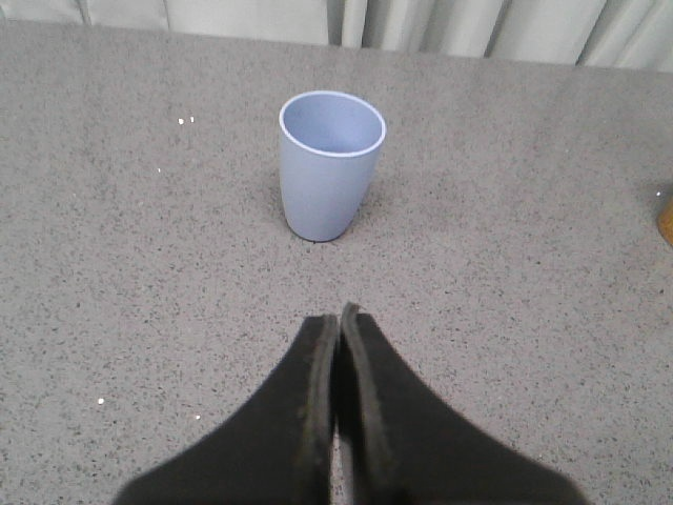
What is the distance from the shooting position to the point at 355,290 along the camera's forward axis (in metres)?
0.405

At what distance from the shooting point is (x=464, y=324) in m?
0.397

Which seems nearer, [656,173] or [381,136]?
[381,136]

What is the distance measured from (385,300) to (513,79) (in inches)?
16.34

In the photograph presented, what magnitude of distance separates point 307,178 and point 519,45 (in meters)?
0.483

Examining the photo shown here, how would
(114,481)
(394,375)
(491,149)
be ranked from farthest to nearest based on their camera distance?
(491,149) → (114,481) → (394,375)

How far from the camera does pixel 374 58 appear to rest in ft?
2.169

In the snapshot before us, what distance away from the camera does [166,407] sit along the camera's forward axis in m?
0.323

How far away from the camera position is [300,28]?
63.2cm

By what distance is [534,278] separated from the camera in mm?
440

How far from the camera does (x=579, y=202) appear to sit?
1.704ft

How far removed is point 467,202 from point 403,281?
125 mm

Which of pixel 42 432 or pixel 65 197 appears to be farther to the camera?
pixel 65 197

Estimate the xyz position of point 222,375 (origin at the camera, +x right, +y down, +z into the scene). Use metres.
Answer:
(-0.076, 0.096, 0.342)

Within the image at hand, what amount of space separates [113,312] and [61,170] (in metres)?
0.160

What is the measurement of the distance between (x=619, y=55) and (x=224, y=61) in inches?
21.33

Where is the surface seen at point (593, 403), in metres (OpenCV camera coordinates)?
(0.181, 0.123, 0.367)

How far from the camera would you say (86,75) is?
546 millimetres

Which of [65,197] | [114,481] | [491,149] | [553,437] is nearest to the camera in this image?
[114,481]

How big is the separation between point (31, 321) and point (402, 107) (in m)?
0.421

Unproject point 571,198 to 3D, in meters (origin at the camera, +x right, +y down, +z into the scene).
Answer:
(0.235, -0.031, 0.521)

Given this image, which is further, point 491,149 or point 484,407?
point 491,149

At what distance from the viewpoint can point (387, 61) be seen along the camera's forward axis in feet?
2.163
